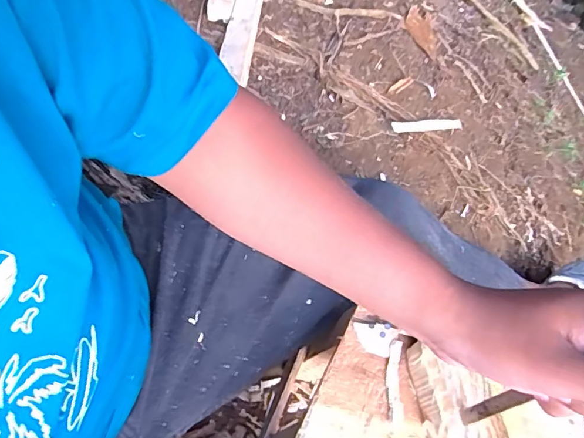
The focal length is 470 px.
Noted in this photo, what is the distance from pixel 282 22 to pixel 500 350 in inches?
33.24

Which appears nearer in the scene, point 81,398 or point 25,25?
point 25,25

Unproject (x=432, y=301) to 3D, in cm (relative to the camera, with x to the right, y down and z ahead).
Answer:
(8.6, 5.0, 28.4)

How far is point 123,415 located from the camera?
1.101 ft

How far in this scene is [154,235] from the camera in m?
0.465

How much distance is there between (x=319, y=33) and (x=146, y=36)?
0.752 metres

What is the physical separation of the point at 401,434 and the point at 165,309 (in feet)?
0.771

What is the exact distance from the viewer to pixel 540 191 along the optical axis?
1.041 meters

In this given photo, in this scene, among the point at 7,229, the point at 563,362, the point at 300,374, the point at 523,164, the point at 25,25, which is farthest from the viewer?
the point at 523,164

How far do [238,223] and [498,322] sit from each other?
172 mm

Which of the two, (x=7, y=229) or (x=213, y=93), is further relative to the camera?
(x=213, y=93)

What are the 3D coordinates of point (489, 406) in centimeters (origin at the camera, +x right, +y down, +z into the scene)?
(15.1, 14.3, 35.6)

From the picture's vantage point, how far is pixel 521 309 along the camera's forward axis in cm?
27.2

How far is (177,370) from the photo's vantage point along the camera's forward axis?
0.401 m

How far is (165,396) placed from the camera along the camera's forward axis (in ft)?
1.277

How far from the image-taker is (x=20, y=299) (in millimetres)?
237

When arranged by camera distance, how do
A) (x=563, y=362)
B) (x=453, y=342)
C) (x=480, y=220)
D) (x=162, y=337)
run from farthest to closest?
(x=480, y=220) → (x=162, y=337) → (x=453, y=342) → (x=563, y=362)

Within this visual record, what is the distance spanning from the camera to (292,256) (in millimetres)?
317

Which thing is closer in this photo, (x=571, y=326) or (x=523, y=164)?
(x=571, y=326)

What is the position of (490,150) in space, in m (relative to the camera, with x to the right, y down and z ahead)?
(0.420, -0.145, 0.985)

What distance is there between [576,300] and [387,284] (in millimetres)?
108

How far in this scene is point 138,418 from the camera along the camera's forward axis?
35.4cm

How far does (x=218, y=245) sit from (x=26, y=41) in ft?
0.941
